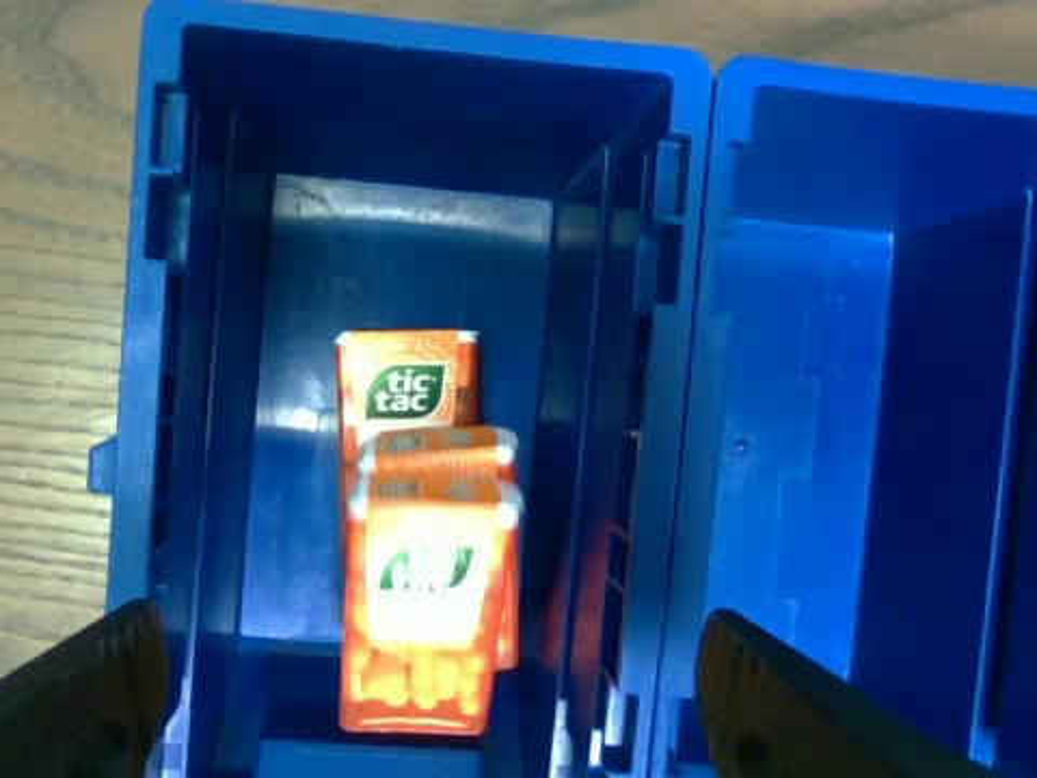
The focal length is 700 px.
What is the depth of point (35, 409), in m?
0.201
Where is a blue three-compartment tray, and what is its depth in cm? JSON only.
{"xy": [774, 262], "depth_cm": 20.1}
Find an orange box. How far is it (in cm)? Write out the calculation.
Location: (435, 526)
Opposite edges: (425, 732), (436, 477)
Apparent size = sqrt((436 - 425)^2 + (732 - 477)^2) = 255 px
Actual size: about 6.1 cm
Distance = focal length * actual size / apparent size = 700 * 6.1 / 255 = 16.7 cm
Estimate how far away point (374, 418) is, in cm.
18.1
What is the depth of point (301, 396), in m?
0.199
